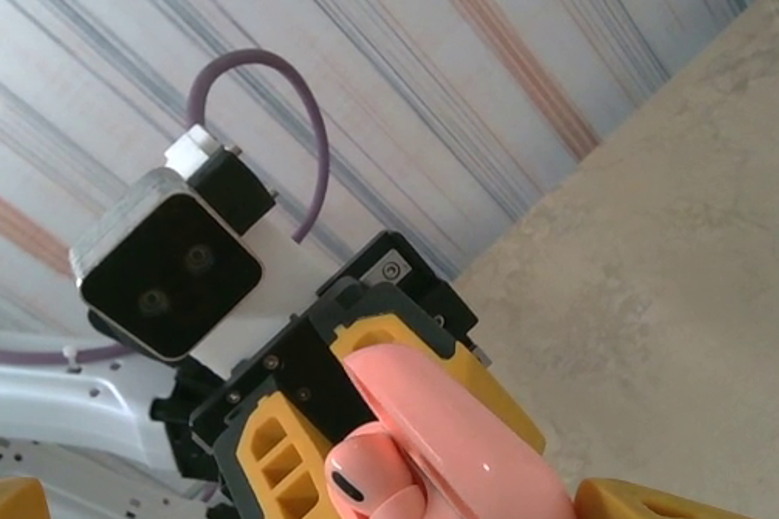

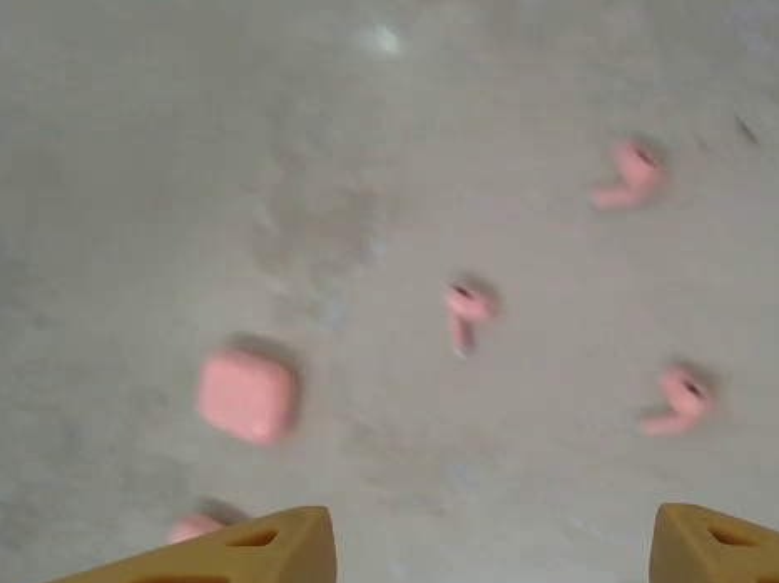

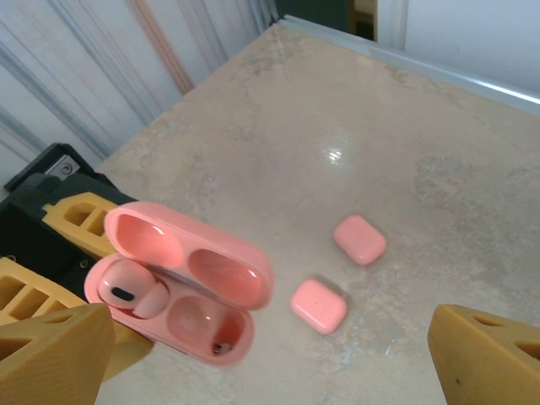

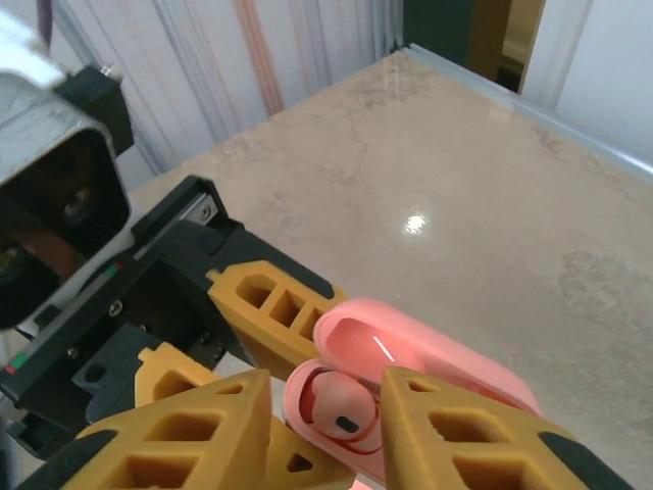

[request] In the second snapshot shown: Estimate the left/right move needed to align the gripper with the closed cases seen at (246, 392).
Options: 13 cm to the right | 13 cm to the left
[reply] 13 cm to the left
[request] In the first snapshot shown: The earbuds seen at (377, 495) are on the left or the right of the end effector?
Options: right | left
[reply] right
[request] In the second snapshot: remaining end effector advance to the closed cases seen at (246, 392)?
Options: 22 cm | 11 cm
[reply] 22 cm
